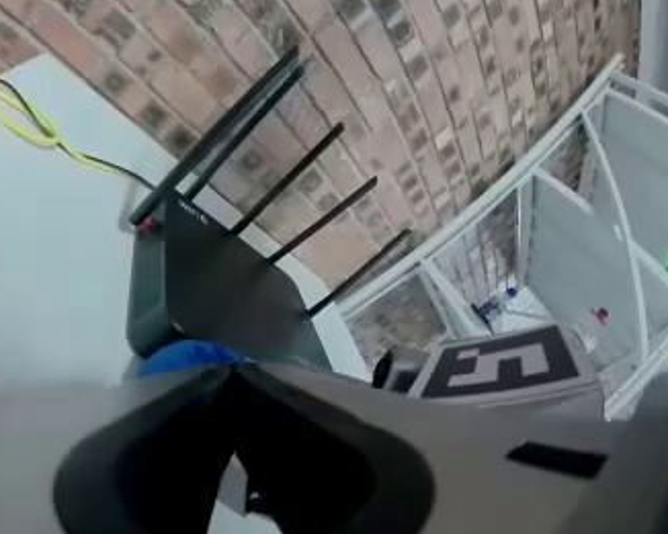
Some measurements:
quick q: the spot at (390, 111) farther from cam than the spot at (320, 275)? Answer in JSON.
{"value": false}
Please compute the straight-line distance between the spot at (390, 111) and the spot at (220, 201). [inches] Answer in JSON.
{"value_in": 15.3}
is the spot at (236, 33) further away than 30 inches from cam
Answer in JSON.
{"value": false}
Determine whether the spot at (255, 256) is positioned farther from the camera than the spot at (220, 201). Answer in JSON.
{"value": false}
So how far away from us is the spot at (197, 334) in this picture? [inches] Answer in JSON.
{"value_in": 7.6}
